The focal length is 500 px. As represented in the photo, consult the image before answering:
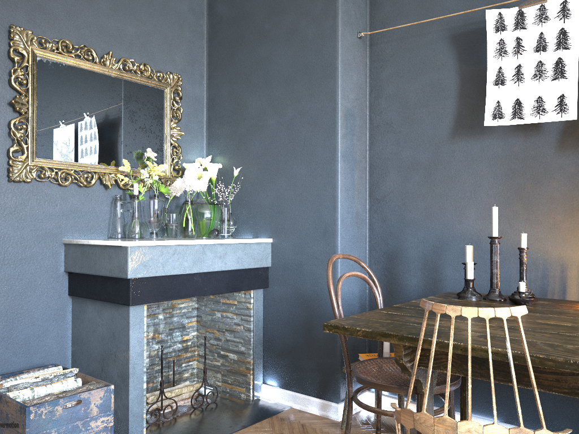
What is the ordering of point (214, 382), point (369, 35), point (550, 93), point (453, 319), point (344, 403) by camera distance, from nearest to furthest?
1. point (453, 319)
2. point (550, 93)
3. point (344, 403)
4. point (369, 35)
5. point (214, 382)

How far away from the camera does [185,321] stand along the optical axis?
3255 mm

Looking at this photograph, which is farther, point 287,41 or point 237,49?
point 237,49

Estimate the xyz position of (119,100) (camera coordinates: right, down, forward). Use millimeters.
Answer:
(-990, -724, 2910)

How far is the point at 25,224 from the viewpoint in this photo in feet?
8.29

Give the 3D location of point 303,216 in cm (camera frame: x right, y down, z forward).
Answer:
(8, -5, 290)

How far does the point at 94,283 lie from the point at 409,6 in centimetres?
227

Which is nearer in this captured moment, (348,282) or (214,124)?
(348,282)

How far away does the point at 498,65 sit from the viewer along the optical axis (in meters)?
2.41

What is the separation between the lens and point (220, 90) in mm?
3353

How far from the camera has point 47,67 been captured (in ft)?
8.51

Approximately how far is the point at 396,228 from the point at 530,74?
103cm

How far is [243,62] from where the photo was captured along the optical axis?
3.22m

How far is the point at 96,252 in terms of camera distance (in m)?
2.47

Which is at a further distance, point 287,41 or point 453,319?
point 287,41

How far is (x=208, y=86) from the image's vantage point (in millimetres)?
3433

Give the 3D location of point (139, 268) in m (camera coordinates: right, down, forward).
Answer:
(-0.70, 0.20, 2.34)

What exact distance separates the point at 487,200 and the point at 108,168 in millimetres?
2061

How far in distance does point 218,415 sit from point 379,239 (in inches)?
52.6

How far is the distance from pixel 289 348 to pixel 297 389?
0.24 m

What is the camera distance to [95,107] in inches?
110

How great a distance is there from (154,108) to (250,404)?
188 centimetres

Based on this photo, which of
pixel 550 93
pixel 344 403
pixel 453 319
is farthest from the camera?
pixel 344 403
